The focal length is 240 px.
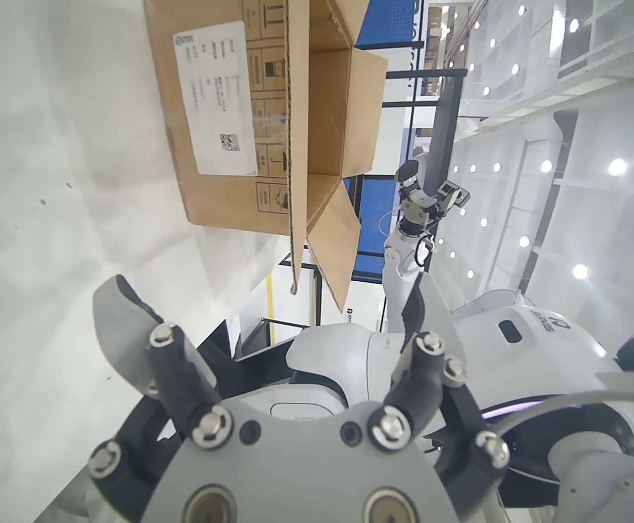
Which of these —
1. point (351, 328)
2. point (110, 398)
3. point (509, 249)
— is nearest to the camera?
point (110, 398)

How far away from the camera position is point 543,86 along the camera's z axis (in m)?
3.11

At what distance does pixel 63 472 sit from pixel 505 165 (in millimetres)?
6145

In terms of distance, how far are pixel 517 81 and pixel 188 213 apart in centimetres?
581.9

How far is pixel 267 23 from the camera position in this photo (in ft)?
0.60

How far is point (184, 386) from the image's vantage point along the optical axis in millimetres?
65

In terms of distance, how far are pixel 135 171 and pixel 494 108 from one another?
5812mm

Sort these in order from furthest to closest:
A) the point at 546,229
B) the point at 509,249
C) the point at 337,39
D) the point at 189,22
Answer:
the point at 509,249, the point at 546,229, the point at 337,39, the point at 189,22

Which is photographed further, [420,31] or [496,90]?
[496,90]

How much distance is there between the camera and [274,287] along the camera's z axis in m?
2.22

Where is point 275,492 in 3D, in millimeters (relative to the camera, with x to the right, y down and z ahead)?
(-5, 45, 45)

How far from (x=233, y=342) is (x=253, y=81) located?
0.89 metres

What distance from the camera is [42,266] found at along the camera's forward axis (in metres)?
0.16

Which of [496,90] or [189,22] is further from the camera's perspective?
[496,90]

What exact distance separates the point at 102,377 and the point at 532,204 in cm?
558.2

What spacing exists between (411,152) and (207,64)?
10.673 feet

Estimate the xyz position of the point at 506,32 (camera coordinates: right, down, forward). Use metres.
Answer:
(3.547, -4.058, 3.602)

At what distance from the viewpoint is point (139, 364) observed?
7.2 cm

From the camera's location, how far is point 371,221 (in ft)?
10.43

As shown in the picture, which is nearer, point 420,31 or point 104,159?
point 104,159

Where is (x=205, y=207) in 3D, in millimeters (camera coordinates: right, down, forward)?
(-119, -71, 287)

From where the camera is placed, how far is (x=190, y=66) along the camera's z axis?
21.4cm

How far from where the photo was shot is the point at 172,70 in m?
0.22
